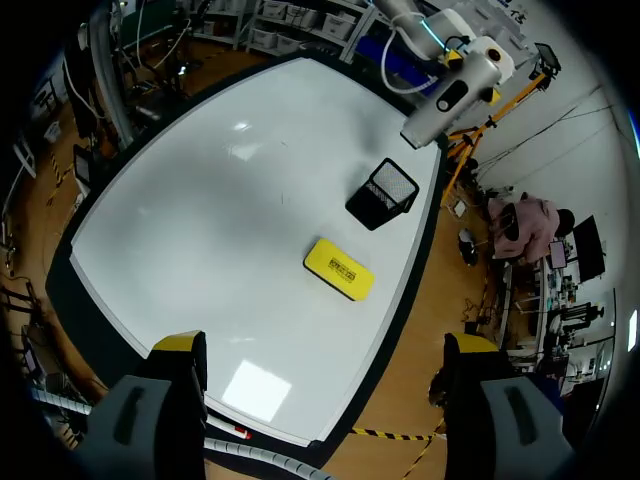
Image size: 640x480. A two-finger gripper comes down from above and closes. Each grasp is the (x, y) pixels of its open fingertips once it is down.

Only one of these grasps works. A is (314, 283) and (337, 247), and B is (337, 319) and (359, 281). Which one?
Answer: A

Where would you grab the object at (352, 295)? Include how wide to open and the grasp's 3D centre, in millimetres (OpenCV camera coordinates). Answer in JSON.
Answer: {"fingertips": [[318, 293], [351, 252]], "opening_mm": 90, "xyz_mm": [17, 43, 331]}

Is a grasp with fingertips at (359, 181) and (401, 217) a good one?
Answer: Yes

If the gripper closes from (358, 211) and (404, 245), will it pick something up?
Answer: No

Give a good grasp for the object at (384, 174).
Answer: [[360, 181], [403, 215]]

